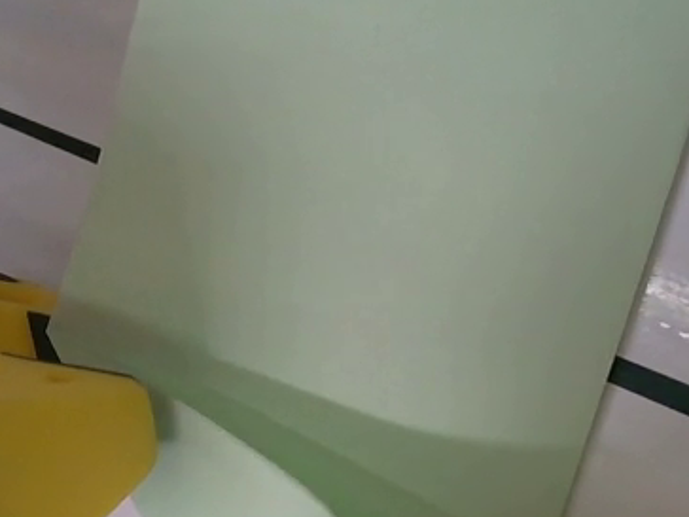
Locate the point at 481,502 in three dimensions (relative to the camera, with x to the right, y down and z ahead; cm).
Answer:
(2.2, 3.8, 11.4)

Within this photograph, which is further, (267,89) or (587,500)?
(267,89)

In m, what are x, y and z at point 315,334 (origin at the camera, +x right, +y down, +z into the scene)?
(-0.005, 0.014, 0.132)

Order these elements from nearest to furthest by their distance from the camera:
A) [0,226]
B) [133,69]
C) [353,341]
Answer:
[353,341], [133,69], [0,226]

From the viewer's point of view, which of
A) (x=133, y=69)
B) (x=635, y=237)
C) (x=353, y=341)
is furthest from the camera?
(x=133, y=69)

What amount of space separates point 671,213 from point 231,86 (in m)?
0.09

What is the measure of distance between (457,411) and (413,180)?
38mm

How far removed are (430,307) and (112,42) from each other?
10.7 centimetres

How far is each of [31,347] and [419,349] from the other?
73 mm

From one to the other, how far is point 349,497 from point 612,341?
2.01 inches

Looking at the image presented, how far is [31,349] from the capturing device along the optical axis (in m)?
0.14

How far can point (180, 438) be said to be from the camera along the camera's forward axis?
13.8 centimetres

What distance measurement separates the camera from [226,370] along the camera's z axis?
139 mm

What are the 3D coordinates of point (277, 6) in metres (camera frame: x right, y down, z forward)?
(-0.013, -0.047, 0.146)

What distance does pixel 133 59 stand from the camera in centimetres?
17.0

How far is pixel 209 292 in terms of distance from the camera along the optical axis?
144 millimetres

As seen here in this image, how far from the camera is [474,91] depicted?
0.396 ft

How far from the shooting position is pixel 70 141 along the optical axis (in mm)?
188

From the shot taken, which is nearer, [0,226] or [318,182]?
[318,182]

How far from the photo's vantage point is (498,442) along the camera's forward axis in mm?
113

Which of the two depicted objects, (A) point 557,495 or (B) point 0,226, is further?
(B) point 0,226

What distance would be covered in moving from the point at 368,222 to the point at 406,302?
0.051 ft

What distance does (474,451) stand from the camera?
115 mm
